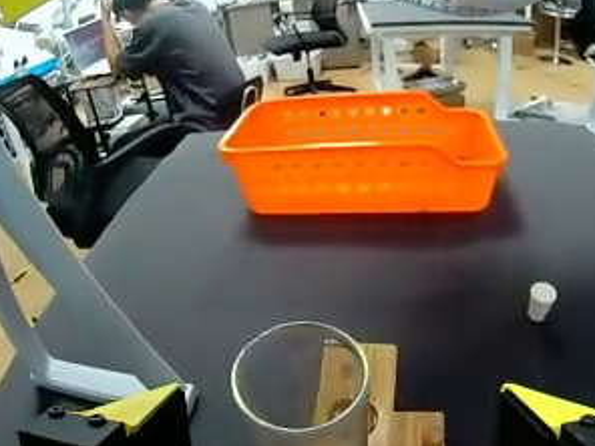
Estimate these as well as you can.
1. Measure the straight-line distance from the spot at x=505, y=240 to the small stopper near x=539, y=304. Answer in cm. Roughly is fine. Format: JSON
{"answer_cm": 11}
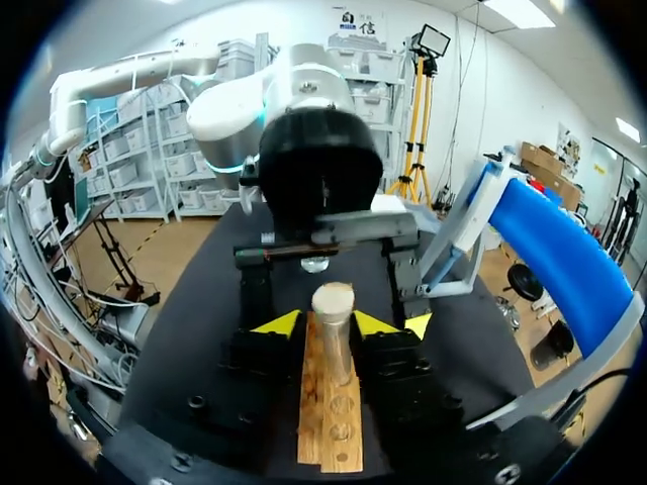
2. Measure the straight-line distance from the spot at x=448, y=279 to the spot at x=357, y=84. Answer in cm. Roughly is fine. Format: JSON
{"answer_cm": 187}
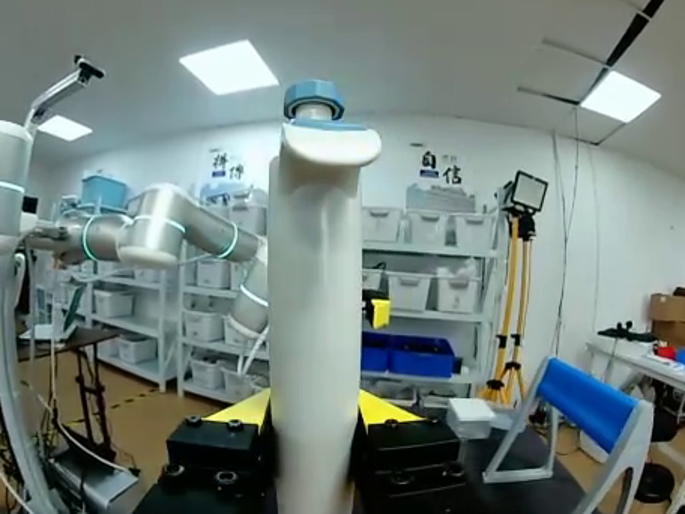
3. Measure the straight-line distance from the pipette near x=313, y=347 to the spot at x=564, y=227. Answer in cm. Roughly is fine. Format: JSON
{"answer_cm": 303}
